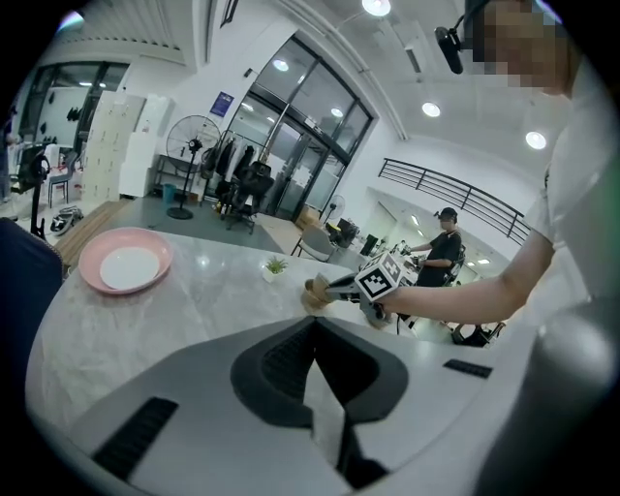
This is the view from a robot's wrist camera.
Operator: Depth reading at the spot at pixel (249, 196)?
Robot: ~212 cm.
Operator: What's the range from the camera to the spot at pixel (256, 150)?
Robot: ~258 cm.
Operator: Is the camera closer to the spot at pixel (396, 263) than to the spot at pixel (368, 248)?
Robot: Yes.
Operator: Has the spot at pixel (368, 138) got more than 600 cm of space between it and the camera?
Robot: No.
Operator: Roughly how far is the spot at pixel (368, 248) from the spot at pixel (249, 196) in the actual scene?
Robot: ~496 cm.
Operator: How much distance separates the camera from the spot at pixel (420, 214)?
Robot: ~406 cm.
